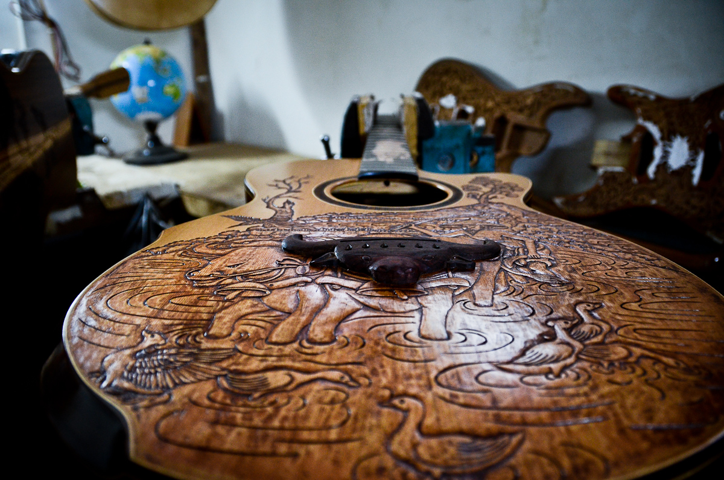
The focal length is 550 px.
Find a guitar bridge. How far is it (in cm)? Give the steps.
Position in the image: (392, 256)
Opposite edges: (282, 247), (496, 256)
Apparent size = √((496 − 282)² + (256 − 247)²) = 214 px
Actual size ≈ 16.5 cm
Distance from the camera = focal length × actual size / apparent size = 550 × 16.5 / 214 = 42.4 cm
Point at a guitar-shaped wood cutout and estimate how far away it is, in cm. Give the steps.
Position in the image: (500, 107)
Opposite edges: (417, 80), (587, 105)
Apparent size = √((587 − 417)² + (105 − 80)²) = 172 px
Actual size ≈ 28.4 cm
Distance from the camera = focal length × actual size / apparent size = 550 × 28.4 / 172 = 90.8 cm
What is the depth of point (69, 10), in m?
1.281
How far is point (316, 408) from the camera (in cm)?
32.3
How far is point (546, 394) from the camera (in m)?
0.328
